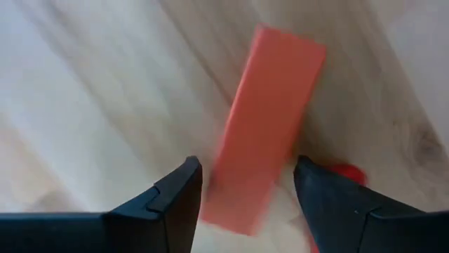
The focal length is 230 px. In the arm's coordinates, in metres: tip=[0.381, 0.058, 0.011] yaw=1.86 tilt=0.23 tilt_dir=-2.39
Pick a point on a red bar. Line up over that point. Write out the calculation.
Red bar: pixel (266, 126)
Going straight down, the gripper lands at: (247, 168)
Error right in the image ≈ 0.008 m
Error up in the image ≈ 0.021 m
Image right, in the arm's axes = (cos(yaw), sin(yaw)) = (cos(1.86), sin(1.86)) = (-0.285, 0.958)
Image up, in the arm's axes = (-sin(yaw), cos(yaw)) = (-0.958, -0.285)
Move = error right * image right + error up * image up = 0.008 * (-0.285, 0.958) + 0.021 * (-0.958, -0.285) = (-0.022, 0.002) m
Goal = tip + move = (0.381, 0.058) + (-0.022, 0.002) = (0.359, 0.060) m
Distance to move = sqrt((-0.022)^2 + 0.002^2) = 0.022 m
Lined up before moving (within 0.02 m)? 0.022 >= 0.02, so no
